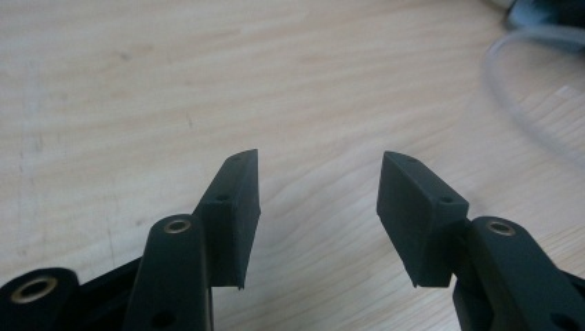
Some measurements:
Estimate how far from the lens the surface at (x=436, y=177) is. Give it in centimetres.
8.7 centimeters from the camera.
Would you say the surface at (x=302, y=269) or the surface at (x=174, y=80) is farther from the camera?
Looks like the surface at (x=174, y=80).
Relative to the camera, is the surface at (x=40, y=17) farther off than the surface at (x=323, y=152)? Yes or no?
yes
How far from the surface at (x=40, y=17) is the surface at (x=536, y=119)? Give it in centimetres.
Around 40.3 centimeters, point to point.
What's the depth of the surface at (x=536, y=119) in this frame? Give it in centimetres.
Roughly 21.8 centimeters from the viewpoint.
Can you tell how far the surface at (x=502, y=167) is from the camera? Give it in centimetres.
Depth: 19.3 centimeters.
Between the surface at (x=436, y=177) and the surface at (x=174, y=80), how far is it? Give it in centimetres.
I get 19.6 centimeters.
